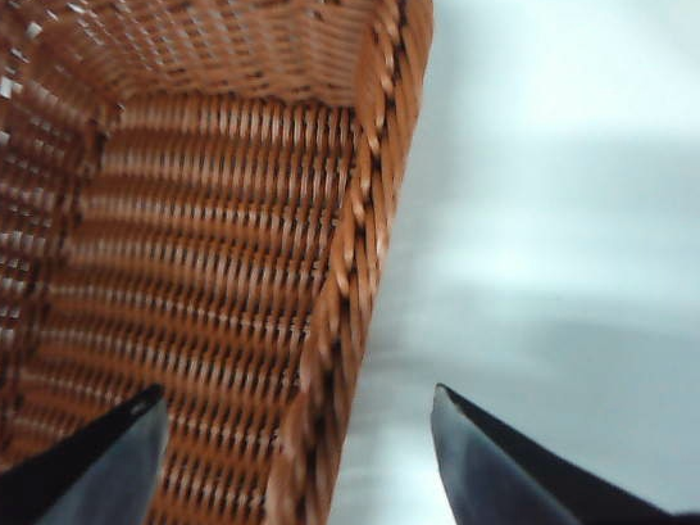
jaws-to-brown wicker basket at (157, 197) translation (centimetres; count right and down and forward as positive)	[-6.7, -1.5, +16.0]
